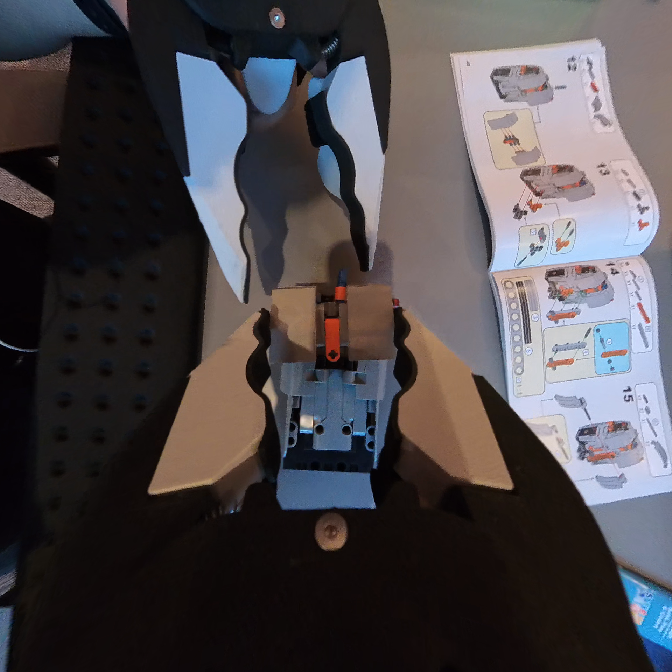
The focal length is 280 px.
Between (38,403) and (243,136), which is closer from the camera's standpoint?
(243,136)

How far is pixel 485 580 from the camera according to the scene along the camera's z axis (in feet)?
0.15

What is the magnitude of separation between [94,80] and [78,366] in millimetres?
196

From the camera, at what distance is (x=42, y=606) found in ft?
0.15

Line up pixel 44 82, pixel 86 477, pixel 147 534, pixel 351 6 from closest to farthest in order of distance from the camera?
pixel 147 534 < pixel 351 6 < pixel 86 477 < pixel 44 82

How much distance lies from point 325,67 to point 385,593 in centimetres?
19.0

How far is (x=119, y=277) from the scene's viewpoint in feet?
0.61

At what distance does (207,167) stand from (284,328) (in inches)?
3.08

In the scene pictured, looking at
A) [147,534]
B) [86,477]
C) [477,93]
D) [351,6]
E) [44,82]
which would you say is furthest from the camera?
[44,82]

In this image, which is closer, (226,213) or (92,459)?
(226,213)

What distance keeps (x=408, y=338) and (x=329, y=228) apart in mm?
140

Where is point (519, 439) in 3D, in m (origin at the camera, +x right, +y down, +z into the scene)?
(0.046, 0.026, 0.071)

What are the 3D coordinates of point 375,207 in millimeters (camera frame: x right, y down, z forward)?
(22, -72, 159)

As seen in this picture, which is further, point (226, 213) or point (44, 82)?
point (44, 82)

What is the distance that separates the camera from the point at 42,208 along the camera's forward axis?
893 millimetres

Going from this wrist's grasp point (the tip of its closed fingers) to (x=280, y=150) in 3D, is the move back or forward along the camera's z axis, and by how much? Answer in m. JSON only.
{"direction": "forward", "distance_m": 0.065}

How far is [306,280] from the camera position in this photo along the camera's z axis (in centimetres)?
21.4

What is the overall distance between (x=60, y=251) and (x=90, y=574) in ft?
0.72

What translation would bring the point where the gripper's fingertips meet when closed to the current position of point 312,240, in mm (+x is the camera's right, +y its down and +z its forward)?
(-16, -60, 63)

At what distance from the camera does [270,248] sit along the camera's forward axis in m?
0.21

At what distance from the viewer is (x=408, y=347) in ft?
0.34

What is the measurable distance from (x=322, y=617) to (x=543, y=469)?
0.182 ft

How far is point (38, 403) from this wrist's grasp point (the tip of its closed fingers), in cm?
19.8

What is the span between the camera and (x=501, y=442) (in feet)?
0.23

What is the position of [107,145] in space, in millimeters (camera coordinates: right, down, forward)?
(-155, -129, 191)

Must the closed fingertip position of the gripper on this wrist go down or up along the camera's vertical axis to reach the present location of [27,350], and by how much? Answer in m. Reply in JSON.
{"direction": "down", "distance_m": 0.023}

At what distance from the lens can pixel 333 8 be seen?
11.4 centimetres
